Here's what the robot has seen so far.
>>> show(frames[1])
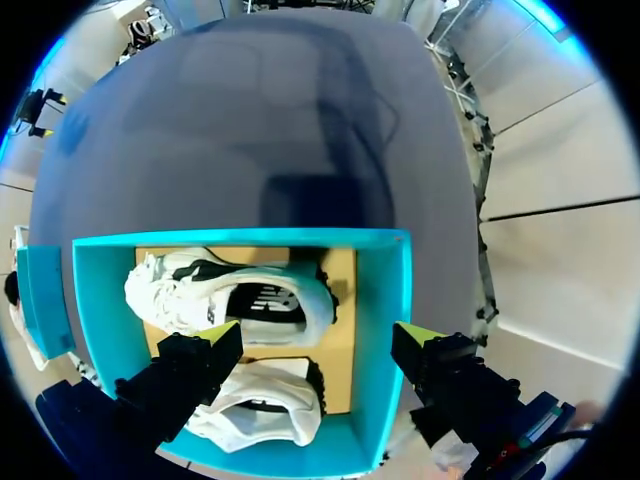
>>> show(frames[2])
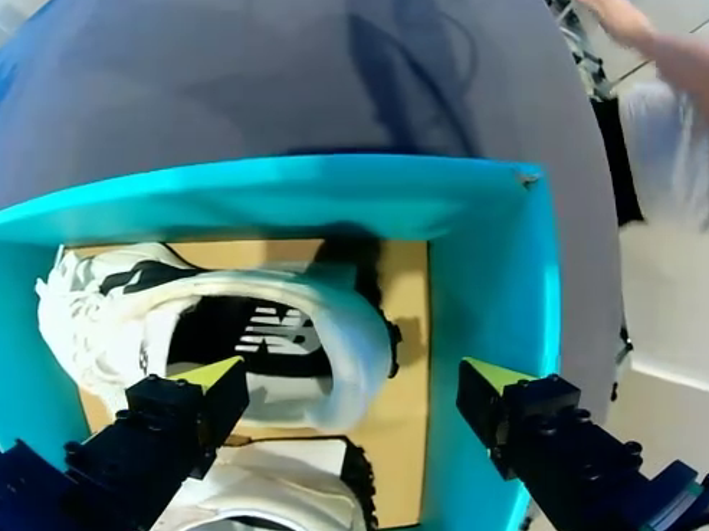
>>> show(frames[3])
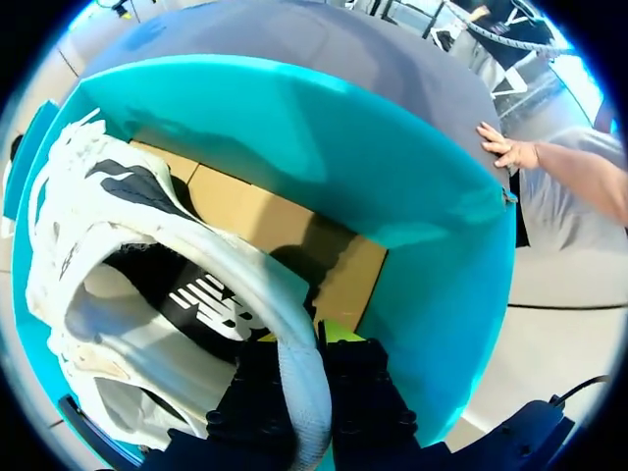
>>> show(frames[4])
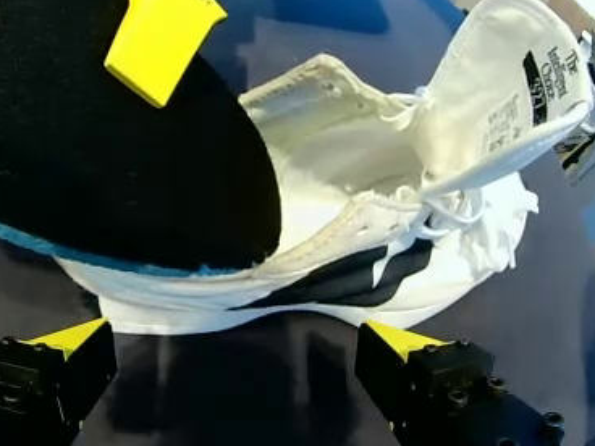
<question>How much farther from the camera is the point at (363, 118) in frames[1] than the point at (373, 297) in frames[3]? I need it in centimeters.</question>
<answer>11.4</answer>
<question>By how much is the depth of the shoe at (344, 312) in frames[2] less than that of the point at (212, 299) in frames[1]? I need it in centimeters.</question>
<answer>4.2</answer>
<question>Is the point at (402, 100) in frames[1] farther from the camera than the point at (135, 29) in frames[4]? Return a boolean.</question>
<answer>true</answer>
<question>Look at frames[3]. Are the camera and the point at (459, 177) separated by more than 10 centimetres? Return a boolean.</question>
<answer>false</answer>
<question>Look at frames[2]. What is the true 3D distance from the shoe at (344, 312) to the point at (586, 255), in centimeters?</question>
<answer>26.2</answer>
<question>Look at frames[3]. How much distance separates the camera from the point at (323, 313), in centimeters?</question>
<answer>17.9</answer>
